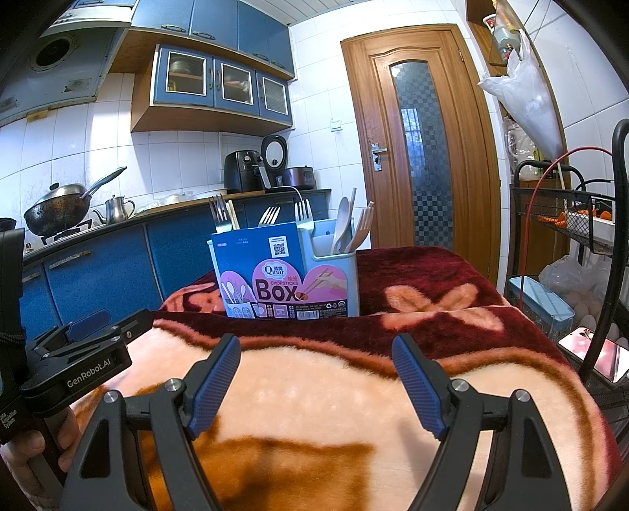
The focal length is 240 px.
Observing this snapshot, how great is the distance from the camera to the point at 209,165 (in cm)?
134.2

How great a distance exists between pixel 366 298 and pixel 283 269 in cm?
13.4

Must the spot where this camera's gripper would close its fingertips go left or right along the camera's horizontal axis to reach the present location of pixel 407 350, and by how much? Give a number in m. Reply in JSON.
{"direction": "right", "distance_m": 0.039}

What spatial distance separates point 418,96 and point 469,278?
138.6cm

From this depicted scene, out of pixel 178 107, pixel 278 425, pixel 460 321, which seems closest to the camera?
pixel 278 425

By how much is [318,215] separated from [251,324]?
1.357 metres

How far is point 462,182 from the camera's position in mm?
1163

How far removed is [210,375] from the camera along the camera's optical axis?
0.260 ft

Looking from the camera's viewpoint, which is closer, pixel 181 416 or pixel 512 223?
pixel 181 416

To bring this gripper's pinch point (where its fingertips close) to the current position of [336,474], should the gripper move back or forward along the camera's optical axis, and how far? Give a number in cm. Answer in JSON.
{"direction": "back", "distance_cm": 2.9}

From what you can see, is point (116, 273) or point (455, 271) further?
point (116, 273)

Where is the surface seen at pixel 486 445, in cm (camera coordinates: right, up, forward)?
(10.3, -10.4, 8.9)

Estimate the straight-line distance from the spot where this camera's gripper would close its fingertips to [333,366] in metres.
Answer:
0.083

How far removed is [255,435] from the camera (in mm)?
133

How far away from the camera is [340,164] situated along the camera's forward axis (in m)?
1.520

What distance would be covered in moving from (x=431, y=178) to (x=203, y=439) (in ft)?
5.009

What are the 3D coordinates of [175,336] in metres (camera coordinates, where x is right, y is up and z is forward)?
(-0.185, -0.084, 0.275)

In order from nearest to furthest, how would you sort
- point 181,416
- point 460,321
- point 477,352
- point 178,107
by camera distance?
point 181,416, point 477,352, point 460,321, point 178,107

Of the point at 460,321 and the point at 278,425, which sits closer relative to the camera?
the point at 278,425

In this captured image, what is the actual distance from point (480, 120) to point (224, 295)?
5.161ft

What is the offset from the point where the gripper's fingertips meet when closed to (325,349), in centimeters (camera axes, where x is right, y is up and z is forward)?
(0.9, -3.7, 9.5)

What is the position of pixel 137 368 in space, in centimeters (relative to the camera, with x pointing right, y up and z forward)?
(-20.4, -11.1, 20.6)

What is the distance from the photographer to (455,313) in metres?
0.243

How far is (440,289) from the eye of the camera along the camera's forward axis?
31.8 cm

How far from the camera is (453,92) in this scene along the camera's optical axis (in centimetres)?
96.3

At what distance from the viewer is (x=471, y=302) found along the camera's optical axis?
0.921 ft

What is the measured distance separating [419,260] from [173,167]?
1.363m
